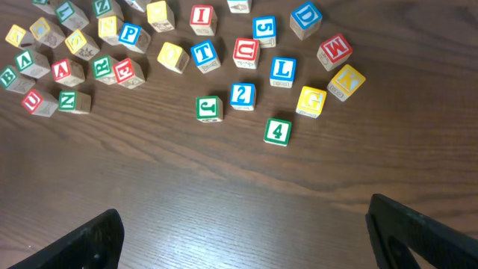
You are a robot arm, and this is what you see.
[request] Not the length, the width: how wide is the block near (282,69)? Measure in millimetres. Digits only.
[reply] 31
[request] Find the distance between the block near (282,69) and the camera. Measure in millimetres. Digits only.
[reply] 313
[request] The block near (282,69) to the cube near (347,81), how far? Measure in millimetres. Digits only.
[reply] 81
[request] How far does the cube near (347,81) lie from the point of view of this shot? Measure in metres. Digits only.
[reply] 0.298
